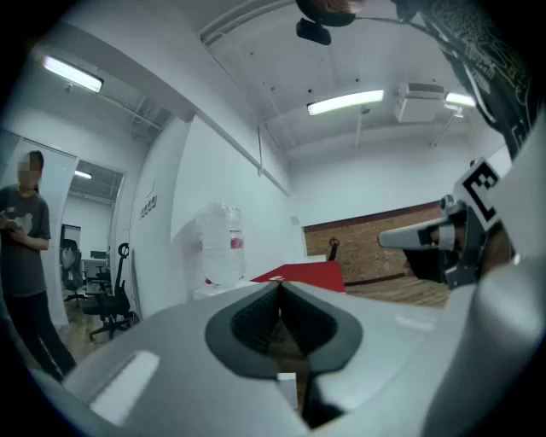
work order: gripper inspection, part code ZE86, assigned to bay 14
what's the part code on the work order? the part code is ZE86.
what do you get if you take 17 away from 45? it's 28
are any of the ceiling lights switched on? yes
Where along the depth axis is the bottle located at (x=221, y=243), counting from the camera? 587 mm from the camera.
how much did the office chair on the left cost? i can't tell what the chair cost from a photo.
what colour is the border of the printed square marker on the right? black
